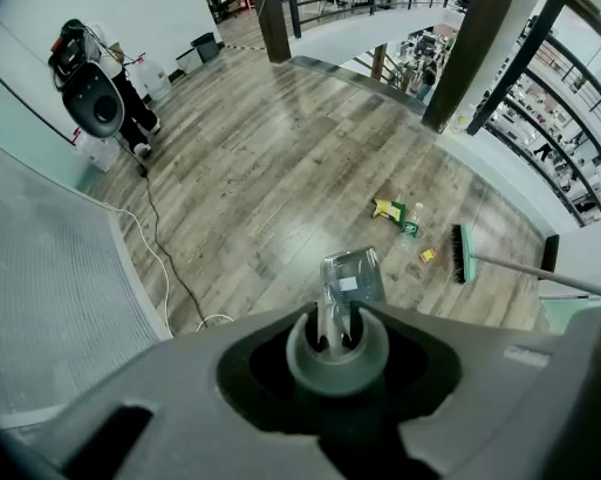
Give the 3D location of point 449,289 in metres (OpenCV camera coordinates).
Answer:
(0.646, 0.244, 0.615)

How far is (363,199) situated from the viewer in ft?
2.515

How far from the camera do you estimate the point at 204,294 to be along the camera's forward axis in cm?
82.1

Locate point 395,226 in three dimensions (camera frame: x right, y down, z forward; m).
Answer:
(0.423, -0.054, 0.716)

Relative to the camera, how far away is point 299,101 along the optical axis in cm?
96.7

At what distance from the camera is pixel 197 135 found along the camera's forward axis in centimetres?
106.7

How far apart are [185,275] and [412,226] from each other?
1.126 meters

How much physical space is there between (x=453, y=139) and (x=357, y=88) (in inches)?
29.21

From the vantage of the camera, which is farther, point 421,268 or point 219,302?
point 219,302

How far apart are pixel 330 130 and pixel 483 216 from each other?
974 millimetres

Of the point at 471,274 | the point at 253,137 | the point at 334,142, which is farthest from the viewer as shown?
the point at 253,137

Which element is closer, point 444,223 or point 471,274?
point 471,274

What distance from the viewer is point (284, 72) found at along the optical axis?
1.080 metres

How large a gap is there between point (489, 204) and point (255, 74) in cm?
197.5

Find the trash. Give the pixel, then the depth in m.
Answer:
(400, 216), 0.709 m

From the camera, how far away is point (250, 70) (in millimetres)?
1166

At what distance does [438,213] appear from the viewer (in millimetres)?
684

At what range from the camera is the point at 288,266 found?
772 mm
